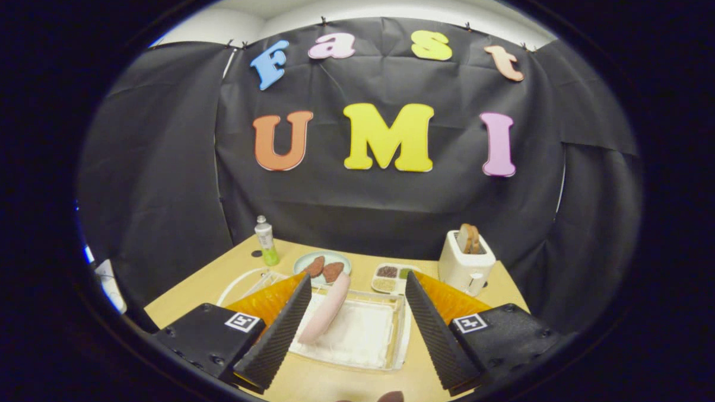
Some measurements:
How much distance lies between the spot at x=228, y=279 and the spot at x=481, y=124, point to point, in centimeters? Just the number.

119.5

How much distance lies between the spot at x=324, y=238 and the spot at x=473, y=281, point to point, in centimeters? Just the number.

65.1

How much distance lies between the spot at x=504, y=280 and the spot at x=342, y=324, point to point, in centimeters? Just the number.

59.6

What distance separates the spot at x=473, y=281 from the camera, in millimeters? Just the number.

422

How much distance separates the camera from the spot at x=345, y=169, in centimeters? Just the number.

76.3

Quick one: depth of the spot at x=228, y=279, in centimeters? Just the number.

50.1

